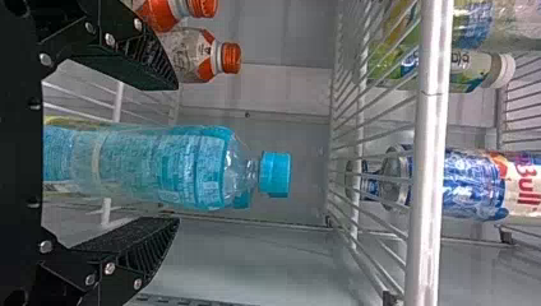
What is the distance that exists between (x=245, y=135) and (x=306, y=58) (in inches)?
6.97

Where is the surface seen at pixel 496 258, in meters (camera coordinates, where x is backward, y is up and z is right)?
(-0.361, -0.140, 0.292)

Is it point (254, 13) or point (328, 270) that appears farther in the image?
point (254, 13)

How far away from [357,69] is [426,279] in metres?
0.25

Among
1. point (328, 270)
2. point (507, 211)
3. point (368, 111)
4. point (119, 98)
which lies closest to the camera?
point (507, 211)

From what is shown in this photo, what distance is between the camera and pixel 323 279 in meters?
0.24

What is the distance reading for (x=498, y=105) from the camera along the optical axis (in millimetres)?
462

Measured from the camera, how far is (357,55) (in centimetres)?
33.4

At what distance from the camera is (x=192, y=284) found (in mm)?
213

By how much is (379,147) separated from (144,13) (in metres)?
0.41

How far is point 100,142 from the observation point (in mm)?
196

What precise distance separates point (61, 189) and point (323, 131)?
37.9 centimetres

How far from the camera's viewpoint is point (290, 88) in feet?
1.60

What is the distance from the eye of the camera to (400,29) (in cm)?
22.2

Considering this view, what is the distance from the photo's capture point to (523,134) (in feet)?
1.45

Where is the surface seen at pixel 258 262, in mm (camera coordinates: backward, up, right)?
(-277, -111, -16)

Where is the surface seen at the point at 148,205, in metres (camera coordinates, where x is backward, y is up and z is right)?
(-0.453, -0.089, -0.207)

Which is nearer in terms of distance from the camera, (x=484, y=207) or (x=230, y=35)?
(x=484, y=207)

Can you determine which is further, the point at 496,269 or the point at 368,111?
the point at 368,111

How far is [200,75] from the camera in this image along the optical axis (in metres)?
0.34

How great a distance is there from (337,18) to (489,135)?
0.33 meters

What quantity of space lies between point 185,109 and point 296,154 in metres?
0.21

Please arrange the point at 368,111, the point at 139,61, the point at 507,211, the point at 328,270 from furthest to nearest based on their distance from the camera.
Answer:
the point at 368,111 > the point at 328,270 > the point at 507,211 > the point at 139,61
